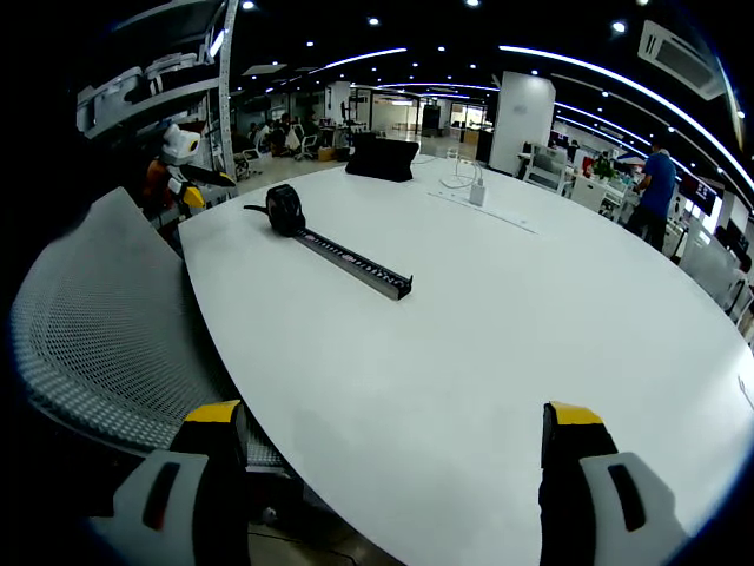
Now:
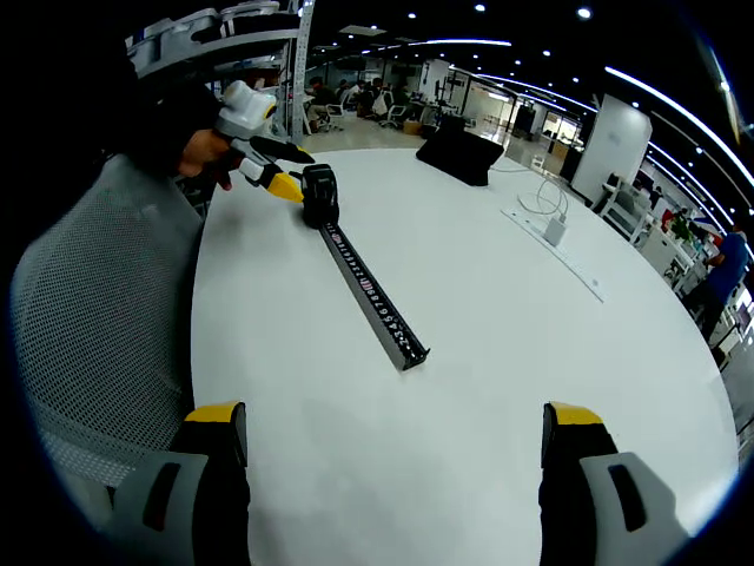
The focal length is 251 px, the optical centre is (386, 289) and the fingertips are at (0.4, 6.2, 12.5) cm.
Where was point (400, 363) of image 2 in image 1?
[394, 295]
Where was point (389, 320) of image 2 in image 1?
[375, 271]
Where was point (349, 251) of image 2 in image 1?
[324, 242]
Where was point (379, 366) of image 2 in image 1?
[379, 302]
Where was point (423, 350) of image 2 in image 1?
[407, 280]
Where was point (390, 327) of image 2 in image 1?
[378, 275]
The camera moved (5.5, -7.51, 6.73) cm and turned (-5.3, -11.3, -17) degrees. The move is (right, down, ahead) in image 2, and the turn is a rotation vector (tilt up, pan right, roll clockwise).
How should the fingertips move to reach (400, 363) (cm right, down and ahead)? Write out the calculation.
Same point in image 1: (394, 295)
Lens distortion: small
Without the rotation = (394, 295) rotated by (5.3, 11.3, 17) degrees = (445, 281)
Disparity in y = 281 - 363 = -82 px
Pixels from centre = 281 - 289 = -8 px
Depth = (focal length · move down - pixels from centre · move ahead) / disparity = (251 · (-7.51) - (-8) · 6.73) / (-82) = (-1885.01 - (-53.84)) / (-82) = -1831.17 / (-82) = 22.3 cm
Right of the camera ≈ 1.2 cm
Down from the camera ≈ 6.8 cm
From the fingertips = (right, down, depth) - fingertips = (1.2, 6.8, 22.3) - (0.4, 6.2, 12.5) = (0.8, 0.6, 9.8) cm
Would closing now pinch that exact spot? no
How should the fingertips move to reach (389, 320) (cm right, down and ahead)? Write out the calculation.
Same point in image 1: (375, 271)
Lens distortion: small
Without the rotation = (375, 271) rotated by (5.3, 11.3, 17) degrees = (434, 252)
Disparity in y = 252 - 320 = -68 px
Pixels from centre = 252 - 289 = -37 px
Depth = (focal length · move down - pixels from centre · move ahead) / disparity = (251 · (-7.51) - (-37) · 6.73) / (-68) = (-1885.01 - (-249.01)) / (-68) = -1636 / (-68) = 24.1 cm
Right of the camera = (x - centre x) · depth / focal length = (389 - 386) · 24.1 / 251 = 0.3 cm
Down from the camera = (y - centre y) · depth / focal length = (320 - 289) · 24.1 / 251 = 3.0 cm
From the fingertips = (right, down, depth) - fingertips = (0.3, 3.0, 24.1) - (0.4, 6.2, 12.5) = (-0.1, -3.2, 11.6) cm
Would closing now pinch that exact spot? no
